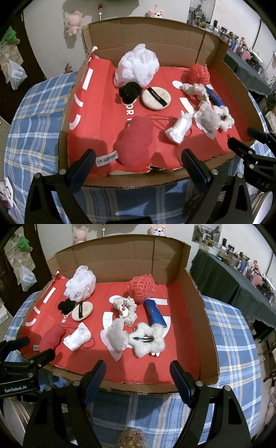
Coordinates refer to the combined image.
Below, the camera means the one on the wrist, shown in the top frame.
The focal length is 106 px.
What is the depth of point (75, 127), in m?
0.127
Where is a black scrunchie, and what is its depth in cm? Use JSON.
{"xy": [130, 91], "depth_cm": 17.2}
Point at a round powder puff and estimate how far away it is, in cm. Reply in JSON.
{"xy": [156, 100], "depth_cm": 18.4}
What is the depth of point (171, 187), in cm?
11.8
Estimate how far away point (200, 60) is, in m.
0.239
